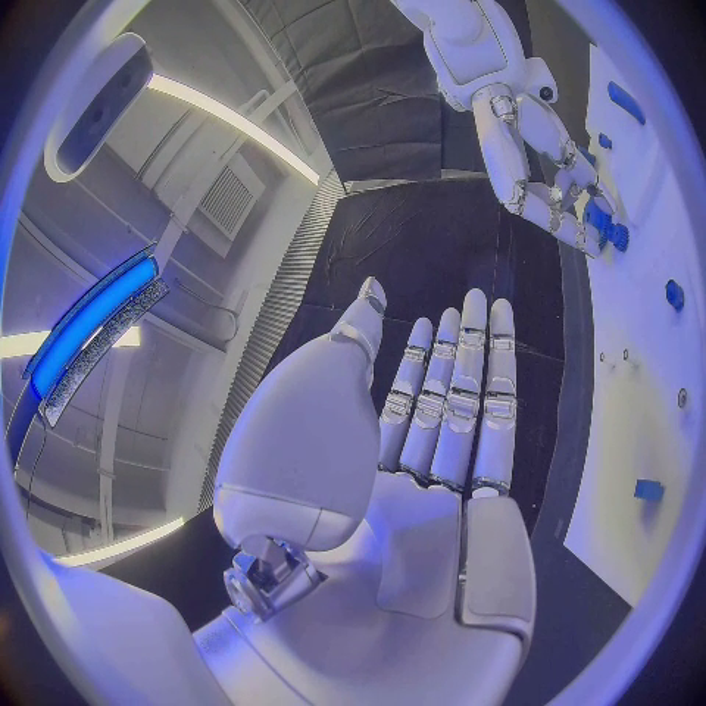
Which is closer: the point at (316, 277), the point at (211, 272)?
point at (316, 277)
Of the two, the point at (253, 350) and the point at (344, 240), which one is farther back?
point at (253, 350)
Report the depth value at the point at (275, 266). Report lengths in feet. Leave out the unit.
6.0
